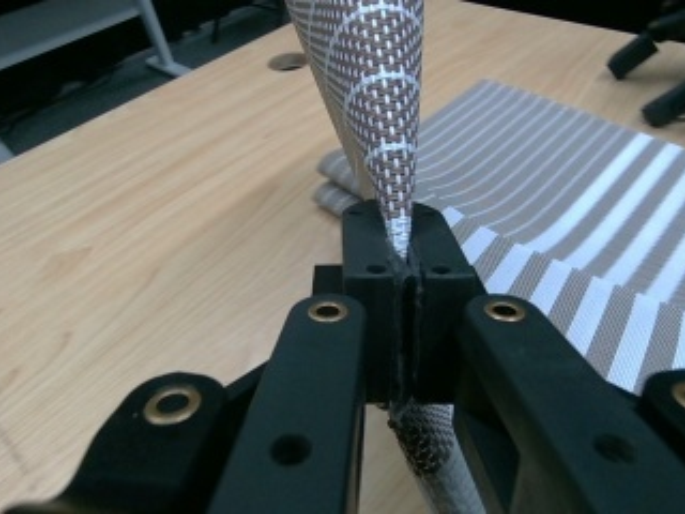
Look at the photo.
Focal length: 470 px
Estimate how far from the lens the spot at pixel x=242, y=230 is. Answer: 34 centimeters.
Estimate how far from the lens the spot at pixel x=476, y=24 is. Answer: 53 centimeters.
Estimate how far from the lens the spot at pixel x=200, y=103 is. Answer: 47 centimeters.
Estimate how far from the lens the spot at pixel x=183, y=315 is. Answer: 29 centimeters.
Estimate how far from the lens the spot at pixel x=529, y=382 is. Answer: 6 centimeters.
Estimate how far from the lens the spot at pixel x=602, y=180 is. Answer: 33 centimeters.
